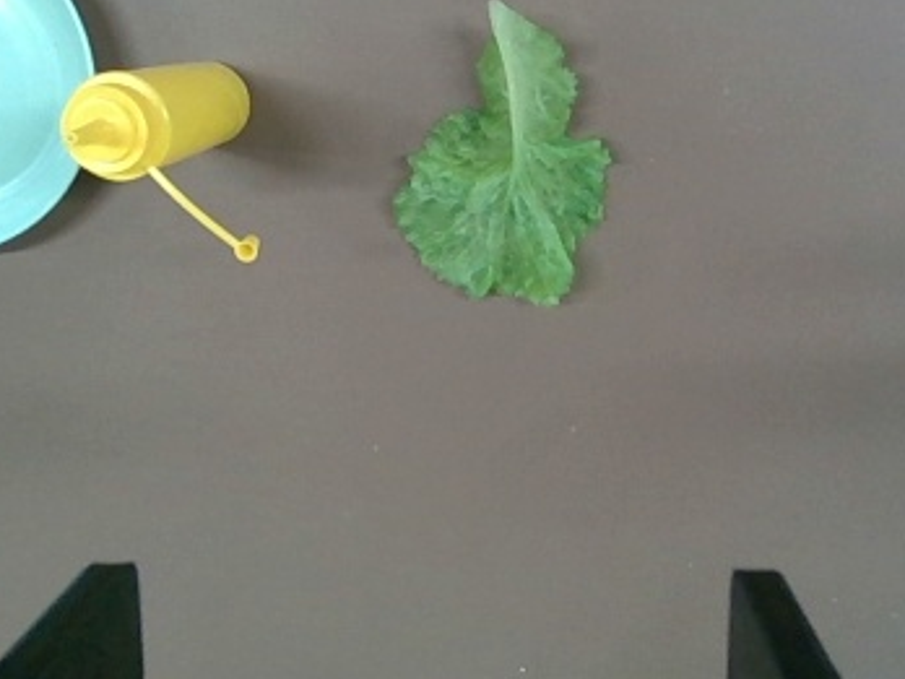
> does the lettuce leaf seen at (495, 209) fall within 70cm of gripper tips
Yes
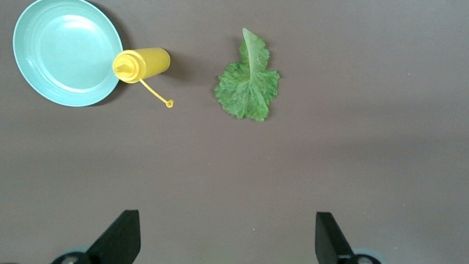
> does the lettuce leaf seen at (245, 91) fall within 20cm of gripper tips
No
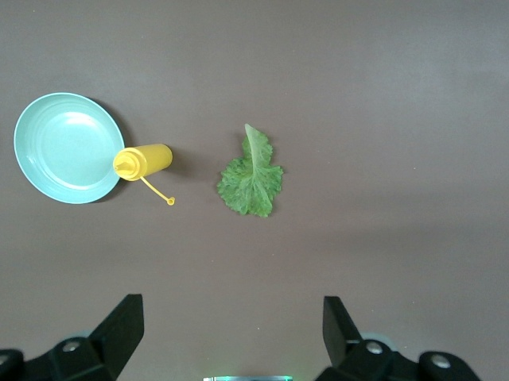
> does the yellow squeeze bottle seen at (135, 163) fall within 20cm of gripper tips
No
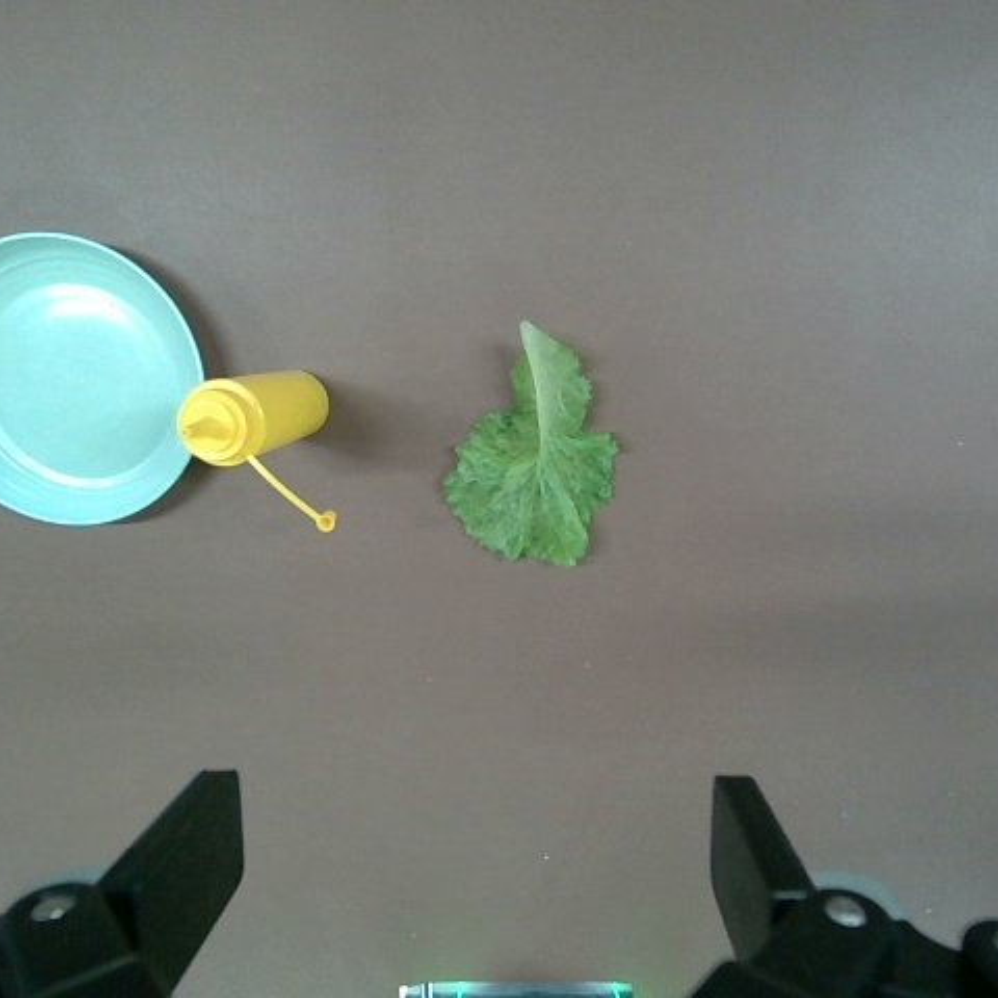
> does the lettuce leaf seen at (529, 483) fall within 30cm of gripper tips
No
